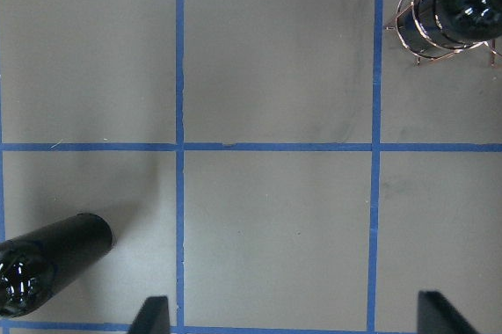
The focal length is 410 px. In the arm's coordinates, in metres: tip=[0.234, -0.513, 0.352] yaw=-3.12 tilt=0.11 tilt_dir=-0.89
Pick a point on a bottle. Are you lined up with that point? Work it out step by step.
Bottle: pixel (21, 272)
Where the gripper would land: (290, 196)
Gap right in the image ≈ -0.245 m
Gap up in the image ≈ -0.049 m
Image right, in the arm's axes = (cos(yaw), sin(yaw)) = (cos(-3.12), sin(-3.12)) = (-1.000, -0.022)
Image up, in the arm's axes = (-sin(yaw), cos(yaw)) = (0.022, -1.000)
Move = gap right · image right + gap up · image up = -0.245 · (-1.000, -0.022) + (-0.049) · (0.022, -1.000) = (0.244, 0.054) m
Goal = tip + move = (0.234, -0.513) + (0.244, 0.054) = (0.478, -0.459) m
Length of the move = √(0.244² + 0.054²) = 0.250 m
Lined up (within 0.02 m)? 0.250 ≥ 0.02, so no
